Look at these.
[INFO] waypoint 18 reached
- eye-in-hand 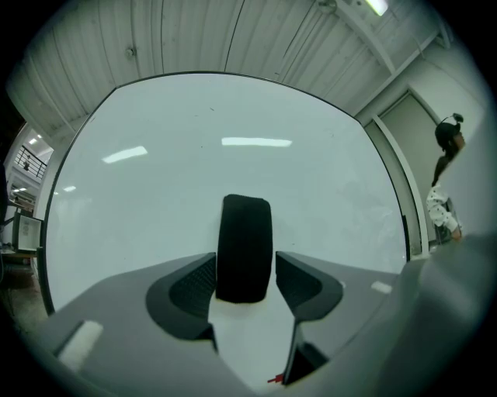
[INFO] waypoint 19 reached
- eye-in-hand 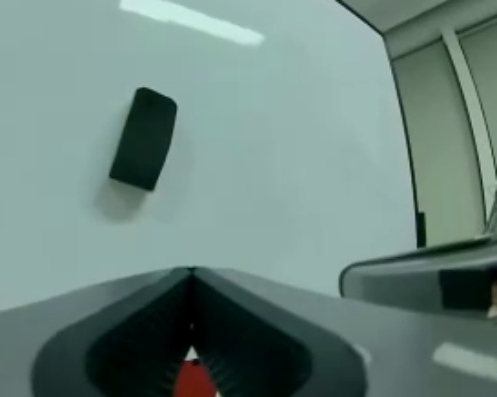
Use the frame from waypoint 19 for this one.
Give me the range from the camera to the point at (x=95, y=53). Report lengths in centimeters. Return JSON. {"answer_cm": 25.0}
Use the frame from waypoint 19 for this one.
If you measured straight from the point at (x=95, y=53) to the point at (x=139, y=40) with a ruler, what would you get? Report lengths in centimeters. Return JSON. {"answer_cm": 6.1}
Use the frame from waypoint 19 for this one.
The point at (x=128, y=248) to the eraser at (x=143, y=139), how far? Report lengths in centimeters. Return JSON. {"answer_cm": 11.7}
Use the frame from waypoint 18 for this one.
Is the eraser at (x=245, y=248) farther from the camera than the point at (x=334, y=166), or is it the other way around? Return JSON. {"answer": "point at (x=334, y=166)"}
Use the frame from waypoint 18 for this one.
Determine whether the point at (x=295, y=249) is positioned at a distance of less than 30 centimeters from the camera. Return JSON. {"answer": true}
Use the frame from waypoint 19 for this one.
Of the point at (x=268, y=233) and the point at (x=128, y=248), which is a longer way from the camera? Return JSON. {"answer": "point at (x=268, y=233)"}
